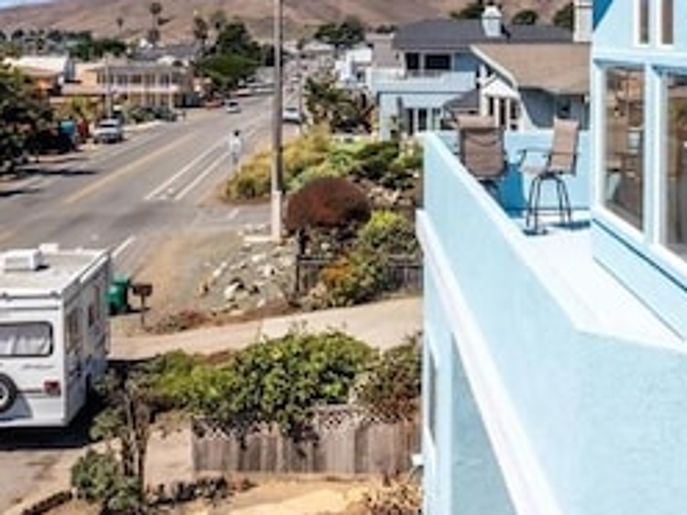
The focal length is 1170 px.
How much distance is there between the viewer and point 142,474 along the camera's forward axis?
55.1ft

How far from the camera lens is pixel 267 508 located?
16234 mm

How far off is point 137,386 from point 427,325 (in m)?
8.71

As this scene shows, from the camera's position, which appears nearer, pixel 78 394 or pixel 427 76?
pixel 78 394

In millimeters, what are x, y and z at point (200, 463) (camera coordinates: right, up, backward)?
(-2090, -2976, -17464)

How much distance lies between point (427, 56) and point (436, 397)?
171 ft

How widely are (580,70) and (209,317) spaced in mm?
10969

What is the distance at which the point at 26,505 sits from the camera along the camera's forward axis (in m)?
16.1

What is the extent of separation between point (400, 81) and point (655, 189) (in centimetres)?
5332

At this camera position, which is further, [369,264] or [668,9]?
[369,264]

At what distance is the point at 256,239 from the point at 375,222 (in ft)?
26.1

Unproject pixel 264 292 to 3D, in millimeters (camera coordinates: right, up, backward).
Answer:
(-2135, -900, -31749)

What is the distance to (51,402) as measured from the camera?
19443 millimetres

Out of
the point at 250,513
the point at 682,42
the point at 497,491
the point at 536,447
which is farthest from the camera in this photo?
the point at 250,513

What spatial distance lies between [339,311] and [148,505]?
41.3 feet

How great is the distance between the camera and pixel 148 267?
119ft

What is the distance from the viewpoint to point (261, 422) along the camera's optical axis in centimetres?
1738

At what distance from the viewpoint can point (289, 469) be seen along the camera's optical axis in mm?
17484

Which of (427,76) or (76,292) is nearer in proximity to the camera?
(76,292)

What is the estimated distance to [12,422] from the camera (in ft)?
63.9

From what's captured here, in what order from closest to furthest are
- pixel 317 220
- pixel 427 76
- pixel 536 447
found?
pixel 536 447 < pixel 317 220 < pixel 427 76

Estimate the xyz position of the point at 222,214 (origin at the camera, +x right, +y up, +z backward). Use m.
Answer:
(-4.83, 1.74, -46.84)

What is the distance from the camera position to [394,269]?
30332mm
